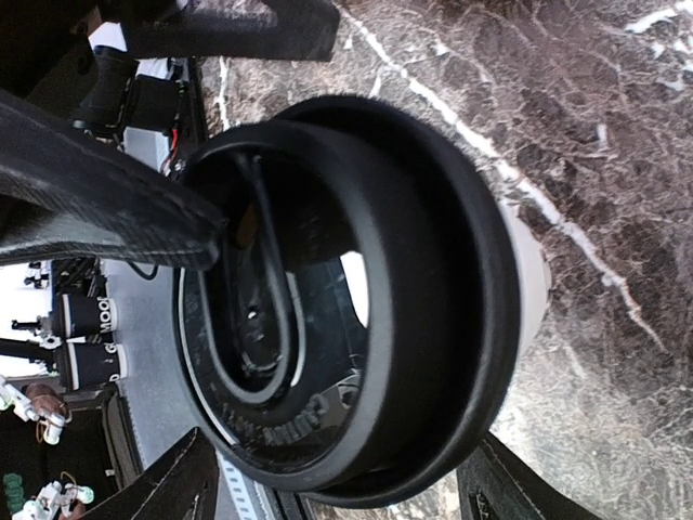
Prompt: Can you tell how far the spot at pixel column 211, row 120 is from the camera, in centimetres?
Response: 34 cm.

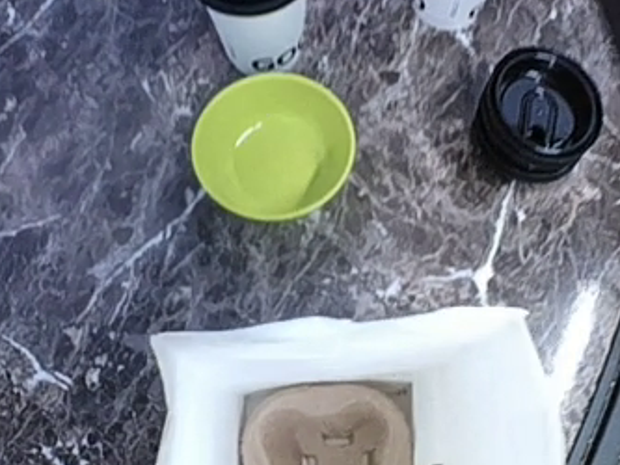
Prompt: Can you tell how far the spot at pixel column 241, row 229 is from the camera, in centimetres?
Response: 47 cm.

